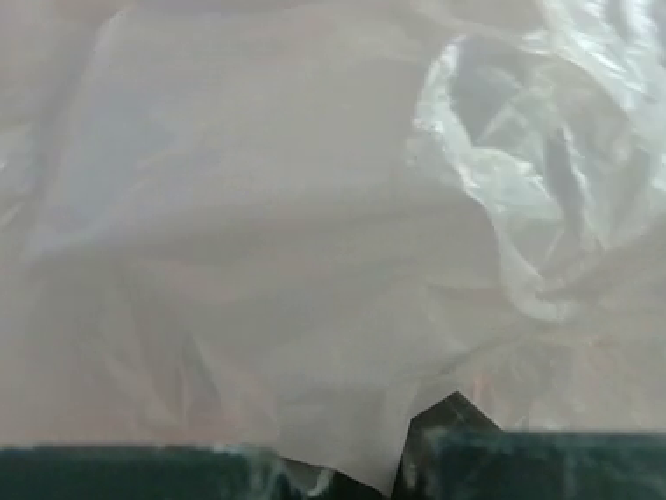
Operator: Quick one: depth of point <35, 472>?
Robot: 1.3 inches
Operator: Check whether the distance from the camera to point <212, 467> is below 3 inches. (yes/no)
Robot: yes
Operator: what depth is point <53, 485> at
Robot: 1.3 inches
